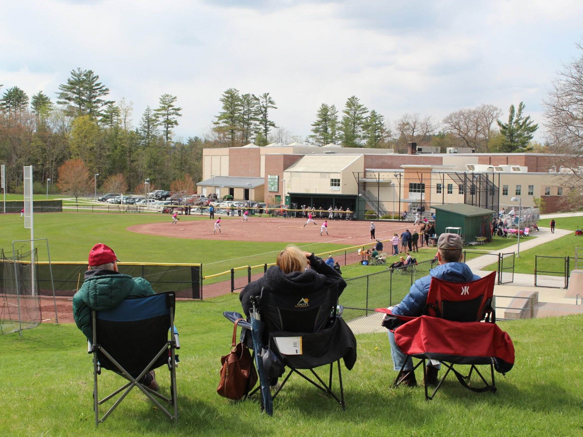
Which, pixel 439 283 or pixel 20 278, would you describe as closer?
pixel 439 283

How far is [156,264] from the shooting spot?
23.0m

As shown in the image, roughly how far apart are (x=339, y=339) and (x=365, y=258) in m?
25.8

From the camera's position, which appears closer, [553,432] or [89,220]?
[553,432]

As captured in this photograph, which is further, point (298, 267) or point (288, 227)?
point (288, 227)

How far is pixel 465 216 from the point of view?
38.2 m

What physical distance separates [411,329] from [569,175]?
3479cm

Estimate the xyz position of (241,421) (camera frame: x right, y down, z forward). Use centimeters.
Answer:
(-41, 166, 489)

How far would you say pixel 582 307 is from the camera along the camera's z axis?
1728 cm

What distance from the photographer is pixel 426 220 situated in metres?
49.6

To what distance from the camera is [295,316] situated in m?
5.21

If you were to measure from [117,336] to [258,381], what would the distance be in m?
1.79

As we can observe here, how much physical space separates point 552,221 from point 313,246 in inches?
854

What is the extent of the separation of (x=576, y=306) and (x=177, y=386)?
49.5 ft

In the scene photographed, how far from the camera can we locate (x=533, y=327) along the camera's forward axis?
1001cm

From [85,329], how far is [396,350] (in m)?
2.92

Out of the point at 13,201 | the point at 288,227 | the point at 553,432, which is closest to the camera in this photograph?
the point at 553,432

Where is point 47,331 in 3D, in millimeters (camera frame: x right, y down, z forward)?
(-6901, 3191, 16835)

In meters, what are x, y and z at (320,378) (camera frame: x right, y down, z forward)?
(0.26, 1.48, 5.49)

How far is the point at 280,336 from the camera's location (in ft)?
17.0

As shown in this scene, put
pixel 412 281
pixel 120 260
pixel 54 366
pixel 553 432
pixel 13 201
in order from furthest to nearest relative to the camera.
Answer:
pixel 13 201
pixel 120 260
pixel 412 281
pixel 54 366
pixel 553 432

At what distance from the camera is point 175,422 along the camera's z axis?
4872 millimetres

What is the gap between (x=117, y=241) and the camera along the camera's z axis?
40.8m
